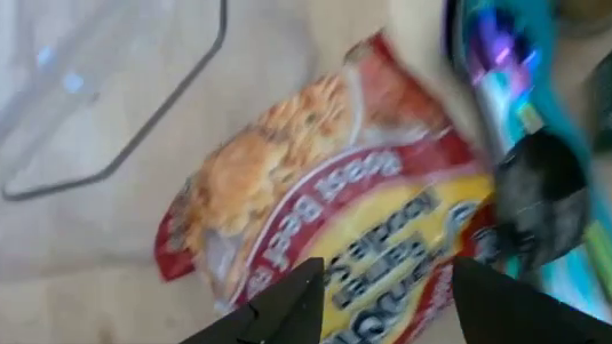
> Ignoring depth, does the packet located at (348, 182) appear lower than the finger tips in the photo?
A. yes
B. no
B
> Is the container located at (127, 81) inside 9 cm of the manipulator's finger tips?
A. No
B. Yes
A
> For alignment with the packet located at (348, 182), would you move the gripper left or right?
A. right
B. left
B
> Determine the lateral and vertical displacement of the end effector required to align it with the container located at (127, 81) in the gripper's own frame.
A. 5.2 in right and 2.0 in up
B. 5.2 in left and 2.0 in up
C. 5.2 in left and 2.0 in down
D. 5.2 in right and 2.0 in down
B
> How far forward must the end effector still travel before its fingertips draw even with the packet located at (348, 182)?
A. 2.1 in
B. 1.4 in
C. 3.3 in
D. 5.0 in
B
